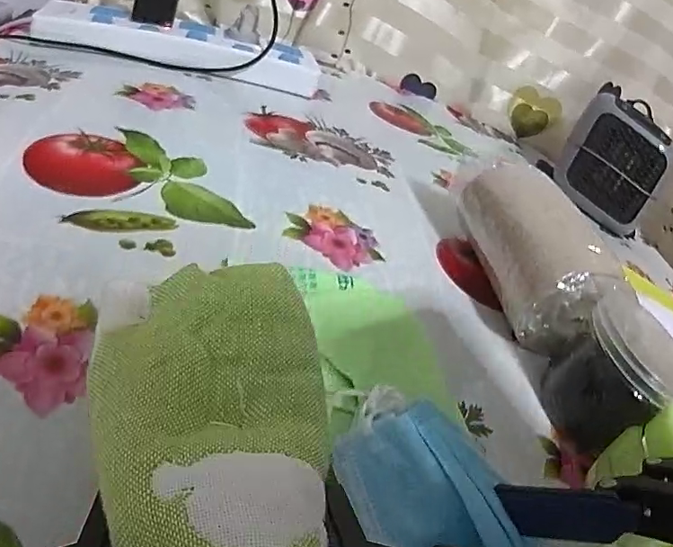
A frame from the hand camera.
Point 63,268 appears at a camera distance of 20.8cm.
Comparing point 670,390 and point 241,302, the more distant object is point 670,390.
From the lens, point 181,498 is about 8.7cm away.
